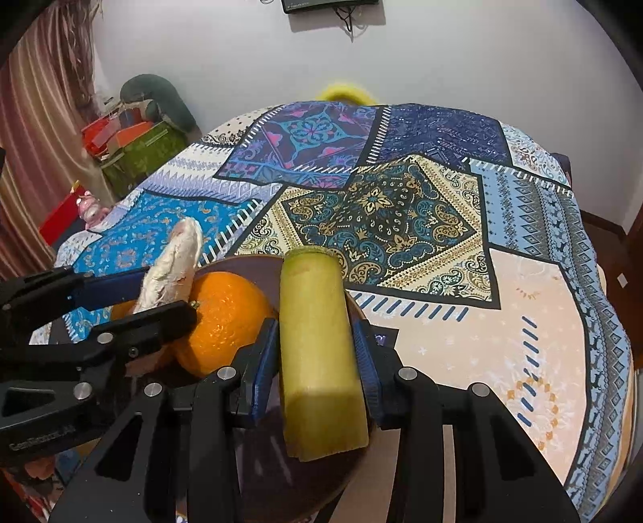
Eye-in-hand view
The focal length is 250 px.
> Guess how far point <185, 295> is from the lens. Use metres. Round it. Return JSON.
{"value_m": 0.11}
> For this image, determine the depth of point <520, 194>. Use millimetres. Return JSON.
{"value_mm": 208}
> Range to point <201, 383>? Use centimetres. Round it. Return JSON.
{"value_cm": 7}
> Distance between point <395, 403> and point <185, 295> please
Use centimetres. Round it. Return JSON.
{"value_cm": 11}
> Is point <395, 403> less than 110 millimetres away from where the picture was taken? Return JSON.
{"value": true}
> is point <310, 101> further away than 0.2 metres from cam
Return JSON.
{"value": true}
